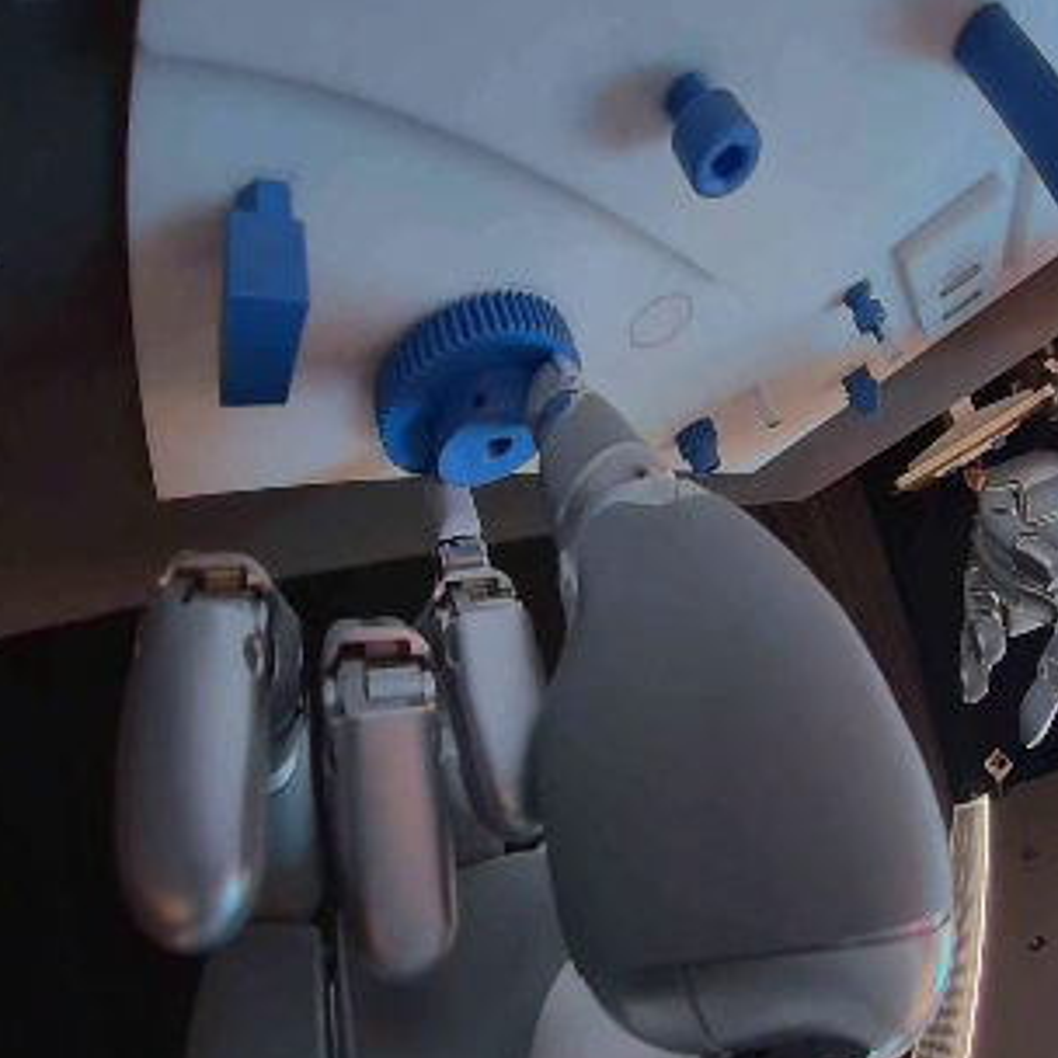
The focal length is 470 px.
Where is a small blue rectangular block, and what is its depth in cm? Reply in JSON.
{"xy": [266, 290], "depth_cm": 5.3}
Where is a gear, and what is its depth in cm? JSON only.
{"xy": [478, 388], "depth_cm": 11.0}
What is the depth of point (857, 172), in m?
0.090
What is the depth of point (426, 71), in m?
0.046
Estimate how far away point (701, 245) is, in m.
0.100
